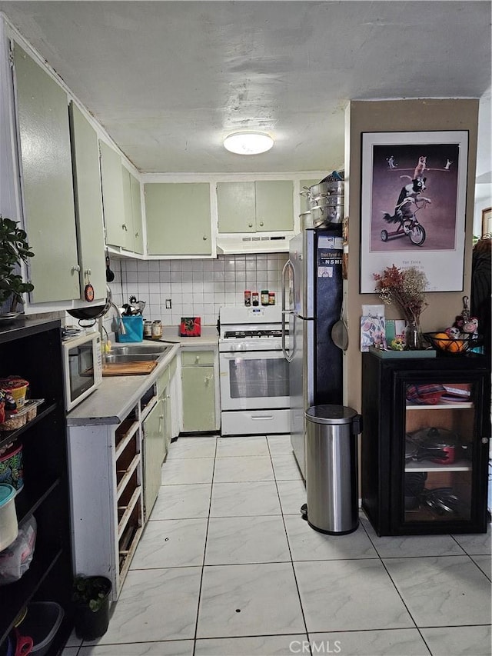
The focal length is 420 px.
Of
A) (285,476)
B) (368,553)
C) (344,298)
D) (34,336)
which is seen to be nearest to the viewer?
(34,336)

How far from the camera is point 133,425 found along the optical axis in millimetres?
2152

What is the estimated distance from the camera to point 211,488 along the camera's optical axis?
9.46 feet

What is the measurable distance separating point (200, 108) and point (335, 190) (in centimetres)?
91

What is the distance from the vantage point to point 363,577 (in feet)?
6.52

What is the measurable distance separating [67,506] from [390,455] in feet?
5.19

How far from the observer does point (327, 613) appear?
177cm

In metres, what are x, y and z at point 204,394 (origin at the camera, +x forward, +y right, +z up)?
(3.76, -0.37, -0.59)

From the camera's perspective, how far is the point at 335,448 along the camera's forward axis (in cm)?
232

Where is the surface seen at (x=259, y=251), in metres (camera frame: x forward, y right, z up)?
(3.73, 0.12, 0.68)

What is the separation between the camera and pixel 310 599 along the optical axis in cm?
185

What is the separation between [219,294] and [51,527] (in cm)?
287

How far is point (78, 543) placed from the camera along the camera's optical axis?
1765 millimetres

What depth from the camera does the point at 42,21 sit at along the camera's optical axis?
1586 millimetres

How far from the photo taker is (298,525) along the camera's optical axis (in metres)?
2.44

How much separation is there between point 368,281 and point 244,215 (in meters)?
1.76

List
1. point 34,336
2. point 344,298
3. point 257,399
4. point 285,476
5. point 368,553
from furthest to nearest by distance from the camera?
point 257,399 → point 285,476 → point 344,298 → point 368,553 → point 34,336

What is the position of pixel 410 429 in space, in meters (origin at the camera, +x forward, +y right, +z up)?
(2.49, 0.97, -0.59)

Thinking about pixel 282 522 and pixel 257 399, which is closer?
pixel 282 522

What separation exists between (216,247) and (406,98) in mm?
2000

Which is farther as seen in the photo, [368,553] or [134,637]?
[368,553]

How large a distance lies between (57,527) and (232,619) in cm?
81

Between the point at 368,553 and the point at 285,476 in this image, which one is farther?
the point at 285,476
